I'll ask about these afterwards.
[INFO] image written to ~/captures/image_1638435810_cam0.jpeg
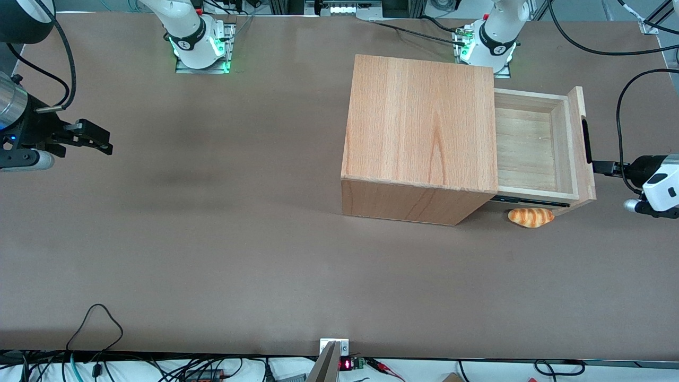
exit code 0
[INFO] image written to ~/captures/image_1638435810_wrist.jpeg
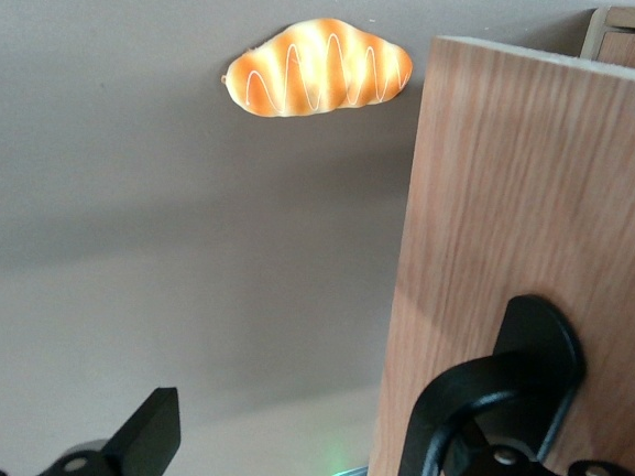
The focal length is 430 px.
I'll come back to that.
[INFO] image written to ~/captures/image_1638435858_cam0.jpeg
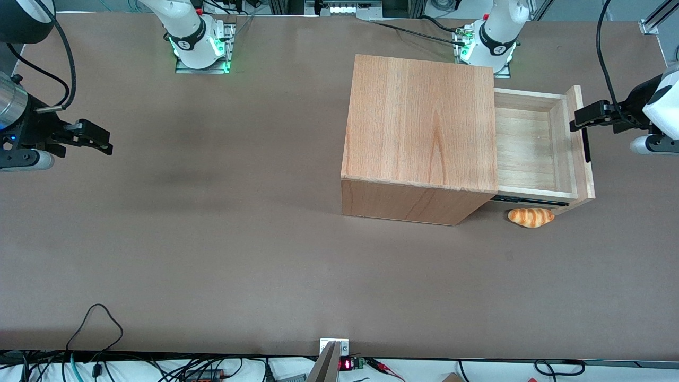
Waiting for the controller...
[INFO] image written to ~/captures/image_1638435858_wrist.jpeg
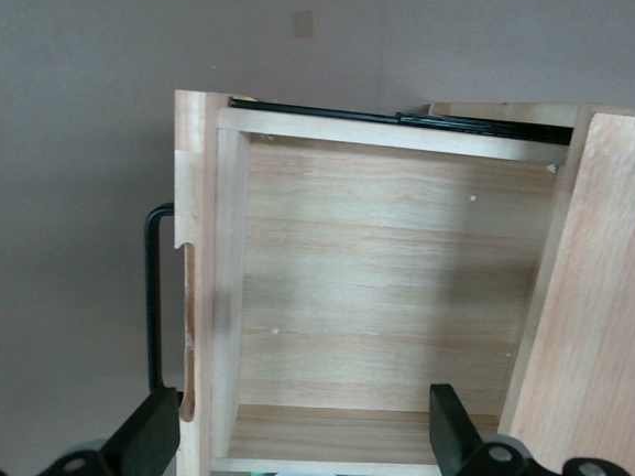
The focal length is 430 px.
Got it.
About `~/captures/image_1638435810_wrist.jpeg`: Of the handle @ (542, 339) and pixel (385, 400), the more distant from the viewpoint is pixel (385, 400).
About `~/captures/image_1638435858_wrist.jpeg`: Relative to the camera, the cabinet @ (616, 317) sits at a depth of 265 mm.
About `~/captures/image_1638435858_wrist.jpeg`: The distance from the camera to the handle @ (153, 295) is 322 mm.
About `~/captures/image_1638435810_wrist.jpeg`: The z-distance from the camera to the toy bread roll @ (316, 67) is 283 mm.
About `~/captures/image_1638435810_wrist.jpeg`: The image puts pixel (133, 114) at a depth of 307 mm.
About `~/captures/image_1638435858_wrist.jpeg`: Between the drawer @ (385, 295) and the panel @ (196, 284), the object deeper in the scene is the drawer.
